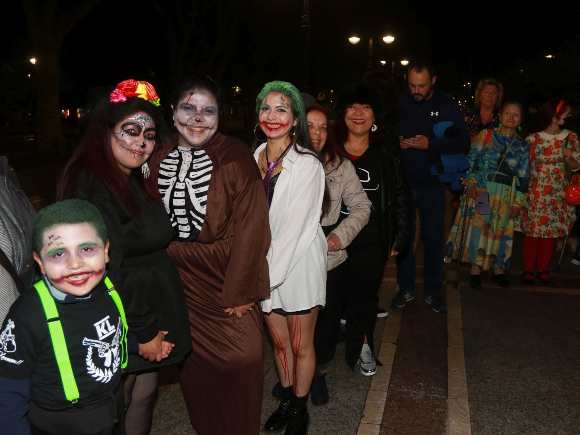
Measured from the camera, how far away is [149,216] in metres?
2.54

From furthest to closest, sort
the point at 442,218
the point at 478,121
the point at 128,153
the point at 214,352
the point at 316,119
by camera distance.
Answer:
the point at 478,121
the point at 442,218
the point at 316,119
the point at 214,352
the point at 128,153

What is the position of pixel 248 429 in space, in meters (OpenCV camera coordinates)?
(-0.24, 1.23, 3.04)

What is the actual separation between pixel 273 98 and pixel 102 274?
5.07ft

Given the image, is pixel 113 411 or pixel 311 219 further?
pixel 311 219

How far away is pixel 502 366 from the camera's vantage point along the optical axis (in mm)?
4156

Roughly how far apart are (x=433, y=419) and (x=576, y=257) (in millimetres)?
4725

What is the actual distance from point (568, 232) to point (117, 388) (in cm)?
552

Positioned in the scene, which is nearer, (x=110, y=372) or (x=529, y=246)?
(x=110, y=372)

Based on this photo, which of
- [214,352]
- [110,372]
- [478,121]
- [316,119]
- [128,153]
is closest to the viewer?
[110,372]

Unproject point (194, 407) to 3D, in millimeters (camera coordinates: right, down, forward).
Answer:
(-578, 1149, 3152)

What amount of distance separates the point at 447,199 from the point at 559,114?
709 centimetres

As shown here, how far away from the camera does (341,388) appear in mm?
3886

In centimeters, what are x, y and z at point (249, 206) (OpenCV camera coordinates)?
(-22, -6, 286)

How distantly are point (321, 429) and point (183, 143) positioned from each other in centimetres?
201

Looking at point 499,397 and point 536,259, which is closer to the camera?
point 499,397

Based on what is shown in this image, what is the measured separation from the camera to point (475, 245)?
5983mm

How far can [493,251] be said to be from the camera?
5905 mm

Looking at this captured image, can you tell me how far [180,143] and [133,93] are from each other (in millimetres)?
504

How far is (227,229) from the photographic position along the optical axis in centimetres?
291

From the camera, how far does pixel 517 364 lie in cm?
419

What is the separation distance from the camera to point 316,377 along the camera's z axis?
373cm

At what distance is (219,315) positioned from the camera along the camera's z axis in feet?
9.78
